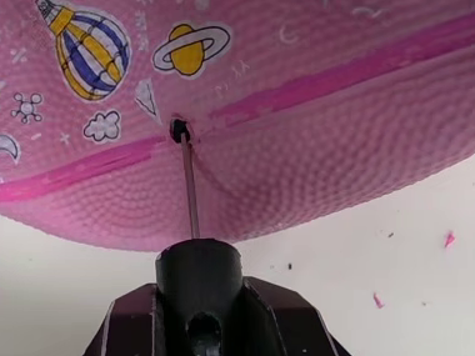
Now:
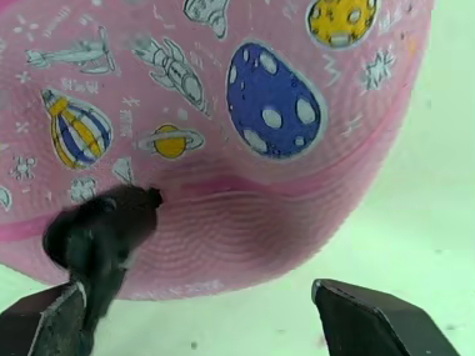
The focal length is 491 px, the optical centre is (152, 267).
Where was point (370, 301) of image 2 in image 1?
on the gripper
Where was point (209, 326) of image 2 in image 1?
[303, 241]
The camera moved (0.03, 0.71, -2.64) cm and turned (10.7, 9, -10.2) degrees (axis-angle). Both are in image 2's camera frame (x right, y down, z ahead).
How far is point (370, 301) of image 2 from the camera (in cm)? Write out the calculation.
In image 1: it moves with the camera, so can't triangulate
Depth by eye: about 8.3 cm
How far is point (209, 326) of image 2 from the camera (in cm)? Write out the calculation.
In image 1: (303, 241)
Lens distortion: small
Corrected for the turn = (303, 241) rotated by (-10.7, -9, 10.2) degrees = (217, 352)
Parallax in y = 352 - 326 = 26 px
Pixels from centre = 352 - 267 = 85 px
Depth = (focal length * move down - pixels from centre * move ahead) / parallax = (491 * 0.71 - 85 * (-2.64)) / 26 = (348.61 - (-224.4)) / 26 = 573.01 / 26 = 22.0 cm
